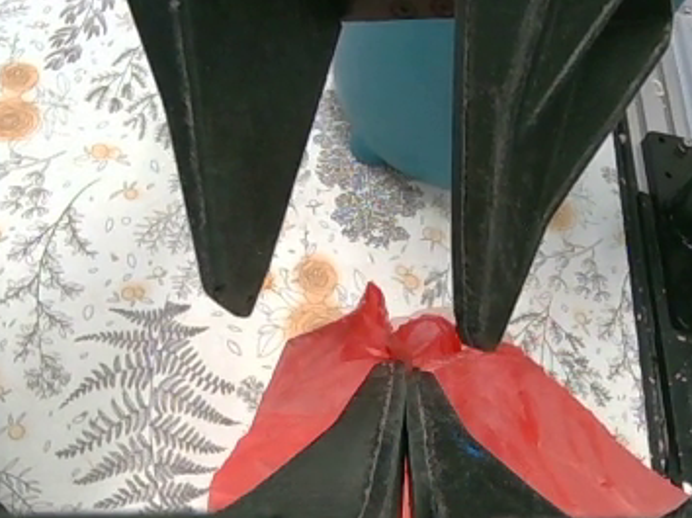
### What's the depth to the spot at pixel [673, 145]? No need to be exact. Write numbers in words.
Six hundred sixty-six millimetres

### Between the spot at pixel [208, 86] and the spot at pixel [90, 155], what's the distance? No need to be exact. Write numbers in words.
Four hundred thirty-six millimetres

### Checking: how far is the spot at pixel [176, 448] from my camera right now? No need to be exact. Write numbers in words.
Four hundred fifty-three millimetres

### Quick check: how far is the spot at pixel [16, 149] from the spot at pixel [427, 495]? No need to be exact. Write numbers in words.
Five hundred twenty-seven millimetres

### need distance the spot at pixel [176, 448] to the spot at pixel [606, 382]
No need to be exact. Write numbers in words.
Two hundred ninety-five millimetres

